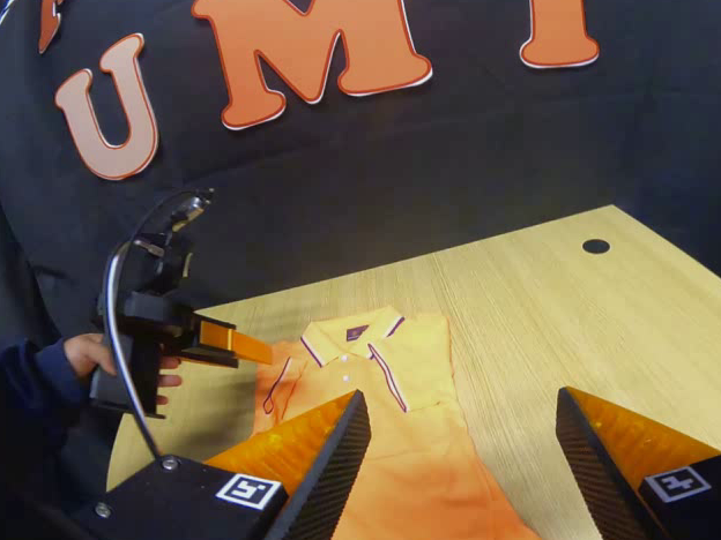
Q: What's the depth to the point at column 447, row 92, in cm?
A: about 51.9 cm
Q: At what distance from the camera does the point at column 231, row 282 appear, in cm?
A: about 78.3 cm
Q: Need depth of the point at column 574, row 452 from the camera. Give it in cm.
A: about 10.4 cm
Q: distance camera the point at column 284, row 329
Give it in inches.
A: about 26.5 in
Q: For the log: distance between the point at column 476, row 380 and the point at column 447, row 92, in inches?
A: about 19.3 in
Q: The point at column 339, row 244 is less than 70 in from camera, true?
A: yes
